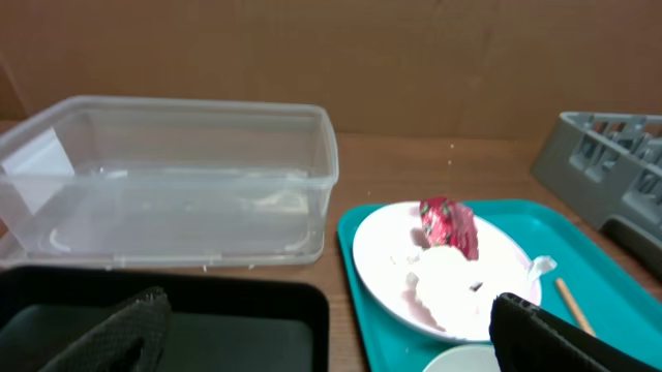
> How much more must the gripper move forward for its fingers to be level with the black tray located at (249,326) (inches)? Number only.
5.3
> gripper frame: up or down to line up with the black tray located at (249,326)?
down
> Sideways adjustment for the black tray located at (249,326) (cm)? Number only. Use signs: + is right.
-7.0
